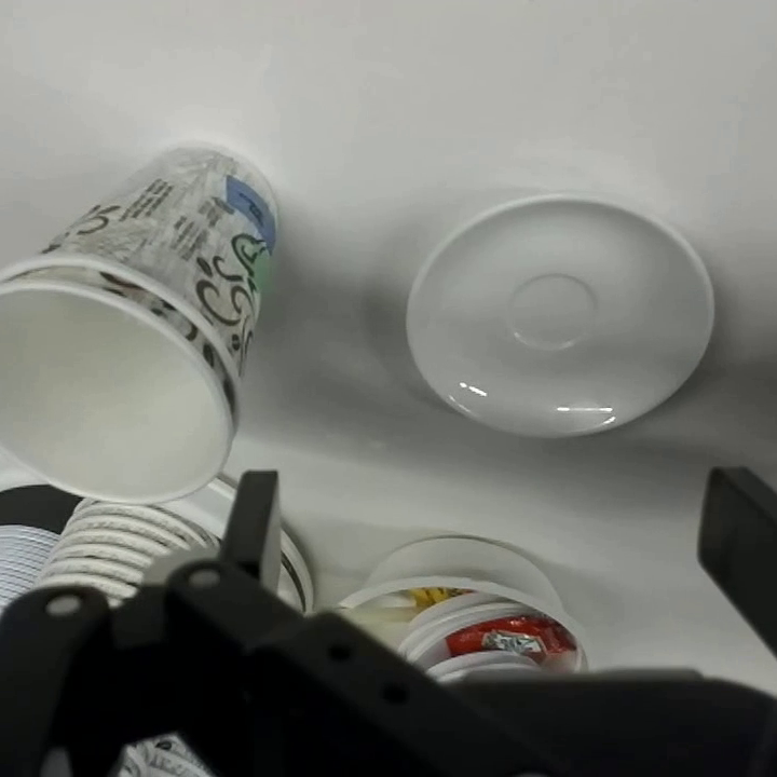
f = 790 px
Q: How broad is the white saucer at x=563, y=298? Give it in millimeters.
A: 119 millimeters
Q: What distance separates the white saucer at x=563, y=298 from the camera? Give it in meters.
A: 0.328 meters
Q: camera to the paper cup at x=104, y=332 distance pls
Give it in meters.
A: 0.227 meters
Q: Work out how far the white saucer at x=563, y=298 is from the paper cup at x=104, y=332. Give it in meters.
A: 0.190 meters
